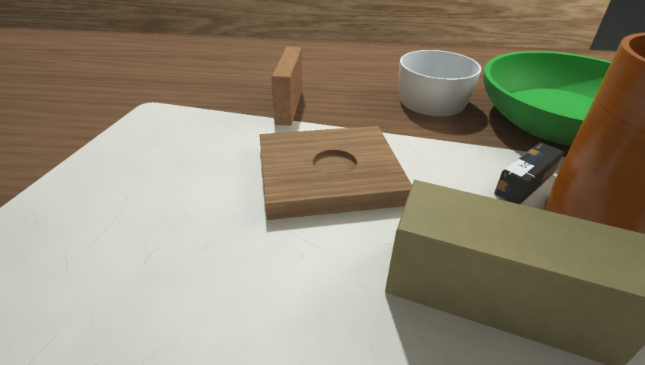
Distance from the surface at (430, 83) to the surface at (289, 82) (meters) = 0.117
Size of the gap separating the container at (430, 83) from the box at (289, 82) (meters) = 0.089
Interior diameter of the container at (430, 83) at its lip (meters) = 0.067
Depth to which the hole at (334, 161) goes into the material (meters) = 0.004
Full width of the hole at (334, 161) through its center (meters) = 0.030
